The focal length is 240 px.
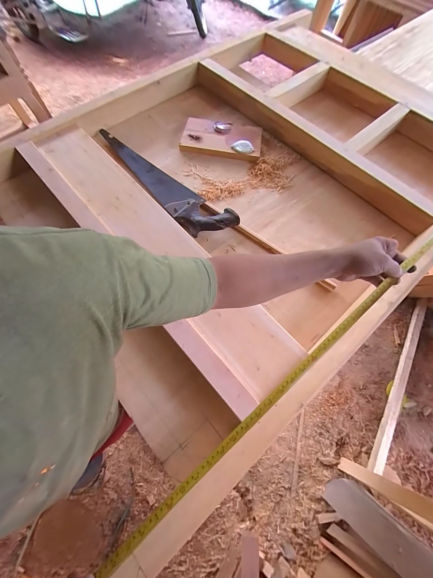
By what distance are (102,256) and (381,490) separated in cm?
135.4

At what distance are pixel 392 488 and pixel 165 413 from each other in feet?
3.404

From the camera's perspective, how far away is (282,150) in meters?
0.837

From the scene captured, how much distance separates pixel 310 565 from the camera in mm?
1059

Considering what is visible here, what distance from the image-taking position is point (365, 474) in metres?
1.058

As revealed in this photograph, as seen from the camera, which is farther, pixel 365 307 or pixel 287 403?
pixel 287 403

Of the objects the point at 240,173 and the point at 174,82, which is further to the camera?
the point at 174,82

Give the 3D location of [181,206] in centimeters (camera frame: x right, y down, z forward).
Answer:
(-10.4, -24.1, 69.5)

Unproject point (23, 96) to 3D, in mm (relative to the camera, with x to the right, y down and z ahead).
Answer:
(-1018, -1016, 1250)

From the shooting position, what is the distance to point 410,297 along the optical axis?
1.516 meters

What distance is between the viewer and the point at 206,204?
715 mm

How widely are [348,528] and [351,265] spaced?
51.83 inches

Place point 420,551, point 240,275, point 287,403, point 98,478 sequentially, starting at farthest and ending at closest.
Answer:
point 98,478
point 420,551
point 287,403
point 240,275

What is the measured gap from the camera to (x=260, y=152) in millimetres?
815

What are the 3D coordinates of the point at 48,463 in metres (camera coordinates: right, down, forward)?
(-0.178, 0.185, 0.251)

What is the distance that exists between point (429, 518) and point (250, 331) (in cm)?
95.6

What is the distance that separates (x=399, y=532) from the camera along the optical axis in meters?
0.819

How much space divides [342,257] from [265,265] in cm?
13.8

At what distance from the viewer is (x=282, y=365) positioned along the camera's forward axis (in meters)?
0.504

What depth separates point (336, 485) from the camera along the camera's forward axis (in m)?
1.137

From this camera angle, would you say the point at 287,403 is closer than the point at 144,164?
Yes

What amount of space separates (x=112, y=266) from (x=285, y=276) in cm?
28.8

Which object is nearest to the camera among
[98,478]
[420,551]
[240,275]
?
[240,275]
